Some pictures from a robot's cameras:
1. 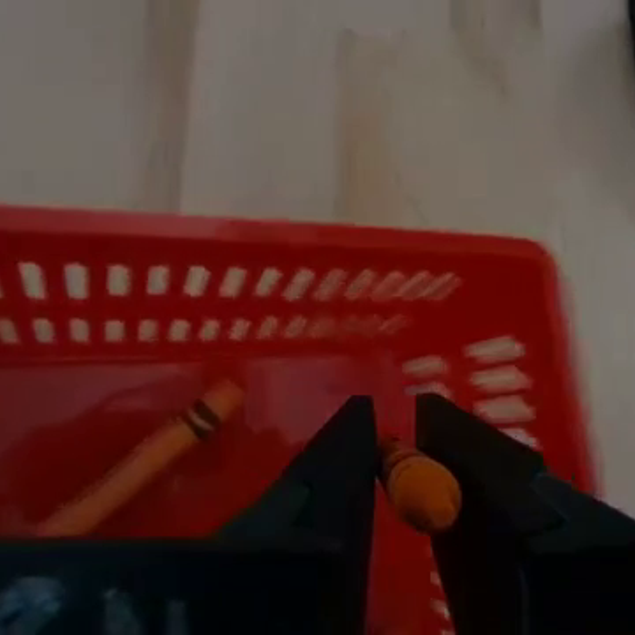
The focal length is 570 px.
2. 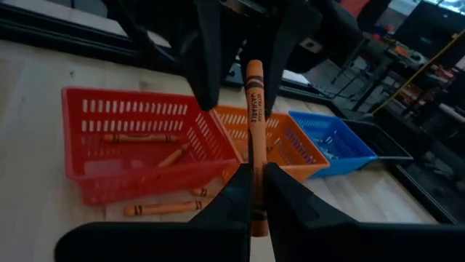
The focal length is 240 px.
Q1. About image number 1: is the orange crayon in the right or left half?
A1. right

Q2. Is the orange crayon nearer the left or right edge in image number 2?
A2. left

